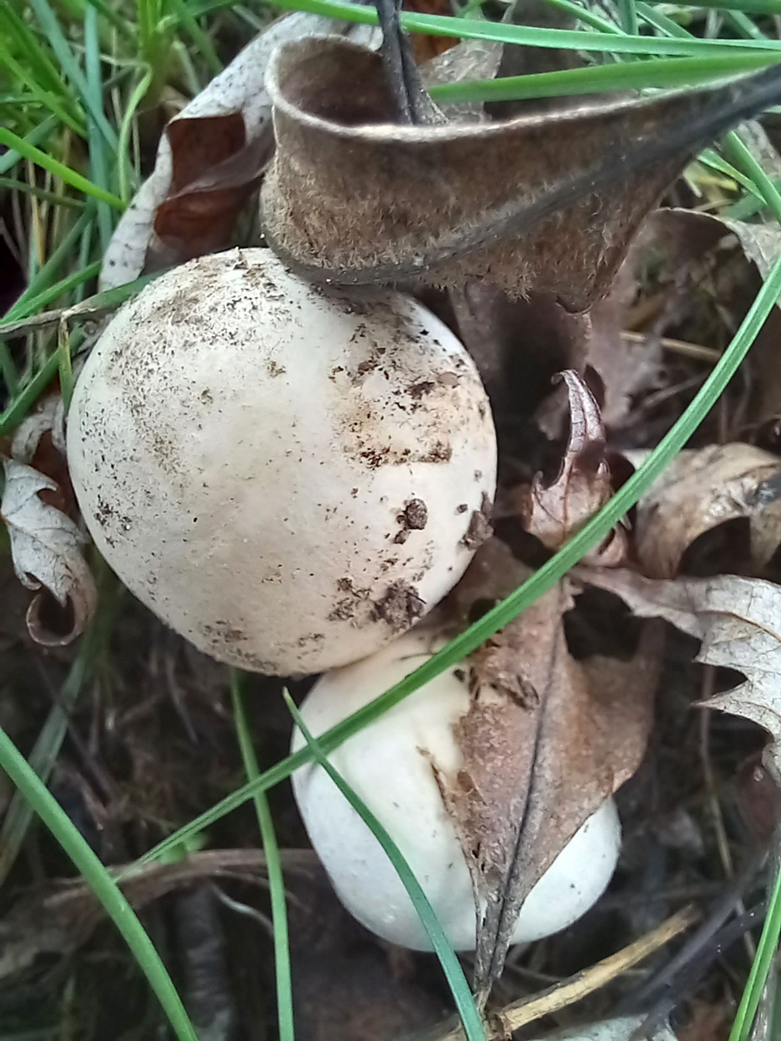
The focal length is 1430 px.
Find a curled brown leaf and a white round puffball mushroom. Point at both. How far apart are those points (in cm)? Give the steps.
Curled brown leaf: at (572, 480), depth: about 17.8 cm
White round puffball mushroom: at (280, 461), depth: about 15.7 cm
Offset in the image plane: about 3.5 cm
Depth offset = 17.8 - 15.7 = 2.1 cm
Total distance = sqrt(offset in the image plane^2 + depth offset^2) = sqrt(3.5^2 + 2.1^2) = 4.1 cm
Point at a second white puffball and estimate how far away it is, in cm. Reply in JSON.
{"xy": [420, 811], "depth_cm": 17.1}
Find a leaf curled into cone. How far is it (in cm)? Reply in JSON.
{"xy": [535, 745], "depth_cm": 17.5}
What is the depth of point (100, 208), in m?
0.192
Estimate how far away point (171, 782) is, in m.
0.201
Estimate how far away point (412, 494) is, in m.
0.161
